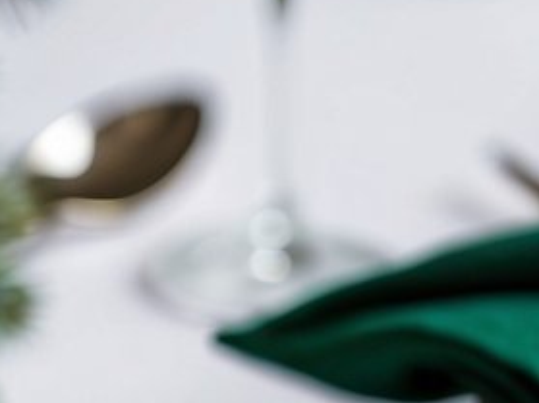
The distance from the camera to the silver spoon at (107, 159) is 1.27 m.
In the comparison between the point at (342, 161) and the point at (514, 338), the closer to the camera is the point at (514, 338).
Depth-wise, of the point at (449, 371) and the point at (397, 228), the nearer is the point at (449, 371).
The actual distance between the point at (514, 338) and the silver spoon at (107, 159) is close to 0.28 m.
